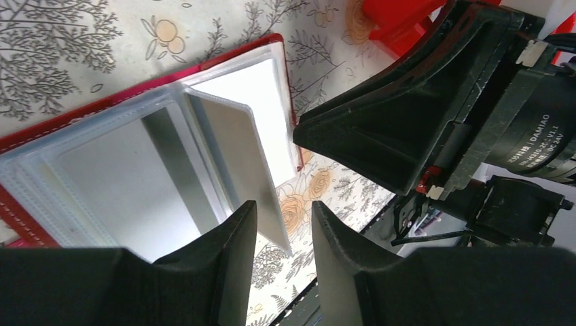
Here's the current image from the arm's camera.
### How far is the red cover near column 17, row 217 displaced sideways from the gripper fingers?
That's 114 mm to the left.

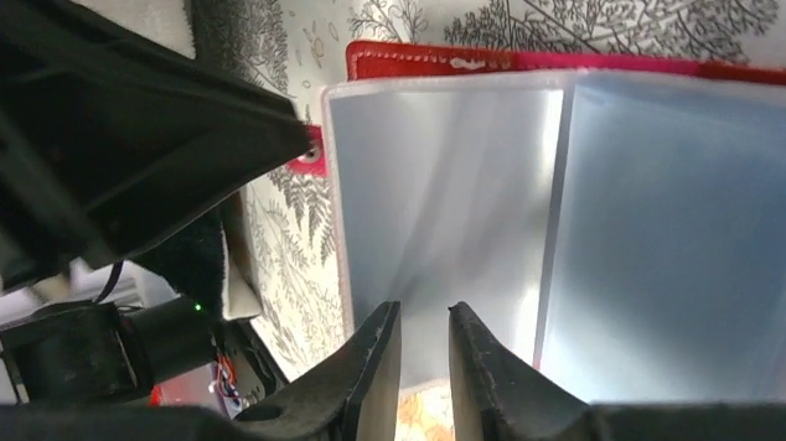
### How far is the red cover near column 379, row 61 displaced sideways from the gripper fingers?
That's 16 mm to the left.

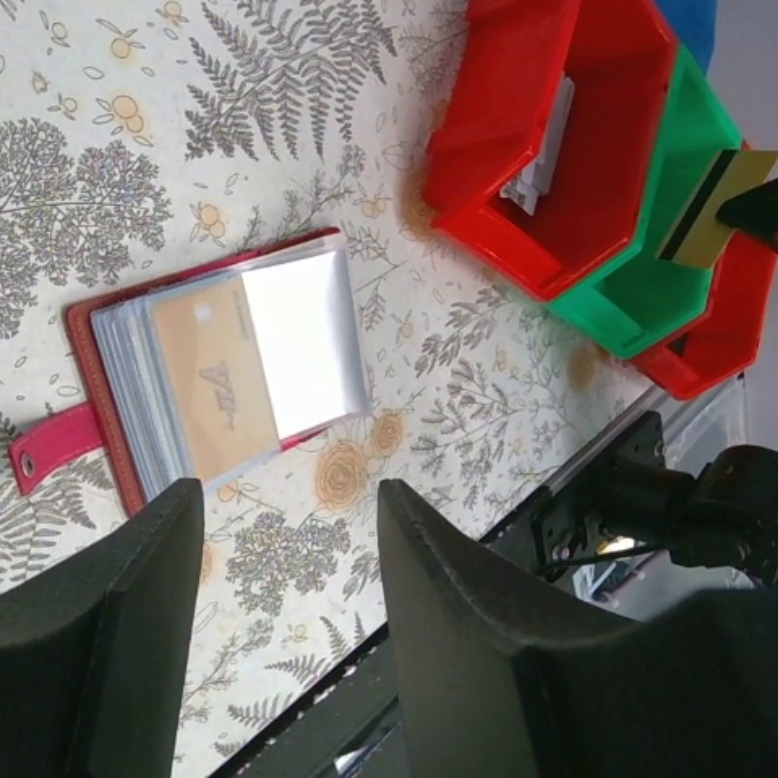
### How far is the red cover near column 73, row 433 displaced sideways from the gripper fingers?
That's 97 mm to the left.

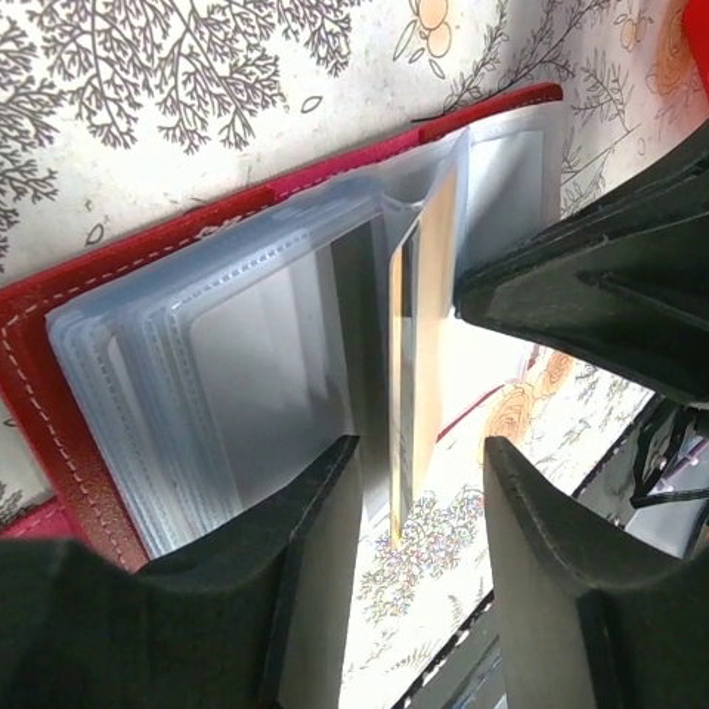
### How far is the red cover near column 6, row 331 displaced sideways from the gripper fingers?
That's 64 mm to the left.

